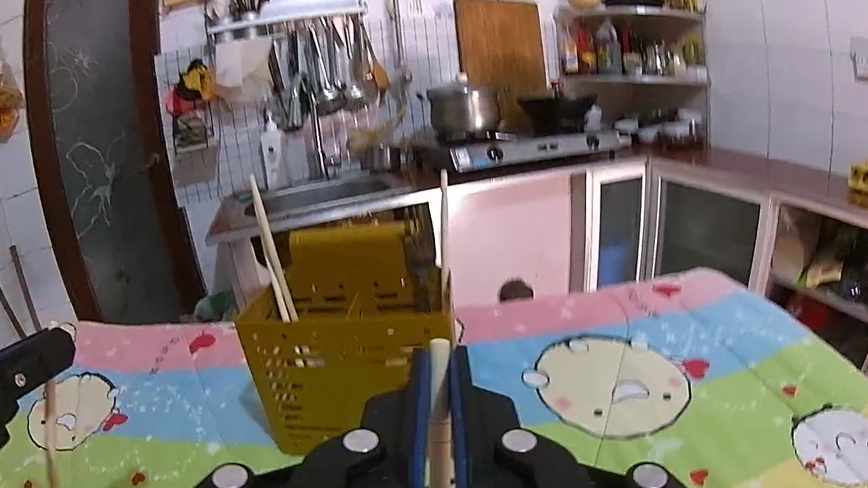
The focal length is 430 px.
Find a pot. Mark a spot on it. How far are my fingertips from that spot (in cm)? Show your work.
Where the fingertips would meet: pixel (440, 364), depth ≈ 12.9 cm
Pot: pixel (463, 111), depth ≈ 135.2 cm
Forward = object depth − fingertip depth = 135.2 − 12.9 = 122.3 cm
Right of the fingertips ≈ 8.8 cm
Down from the fingertips ≈ -48.7 cm
Total distance = √(forward² + right² + down²) = √(122.3² + 8.8² + (-48.7)²) = 131.9 cm
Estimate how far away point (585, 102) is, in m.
1.470
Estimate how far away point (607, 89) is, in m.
1.950
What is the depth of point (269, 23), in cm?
128.4
